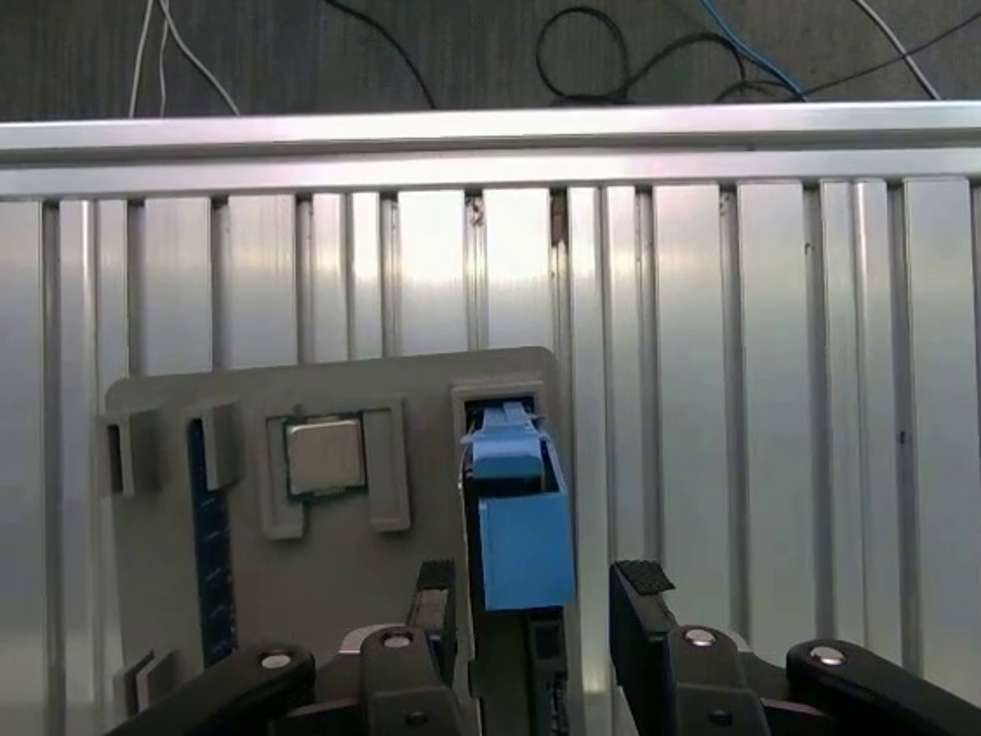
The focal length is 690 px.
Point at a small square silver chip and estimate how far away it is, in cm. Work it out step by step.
Location: (324, 454)
Opposite edges: (288, 458), (363, 454)
Span in the image = √((363 − 288)² + (458 − 454)²) = 75 px
Actual span ≈ 3.2 cm
Depth = focal length × actual span / span in the image = 690 × 3.2 / 75 = 29.4 cm
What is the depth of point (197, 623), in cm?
30.9
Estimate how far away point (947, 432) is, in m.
0.32
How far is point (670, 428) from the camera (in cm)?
32.2
